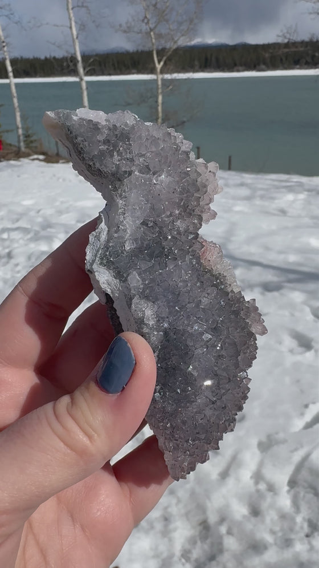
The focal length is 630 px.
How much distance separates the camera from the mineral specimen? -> 18.2 centimeters.
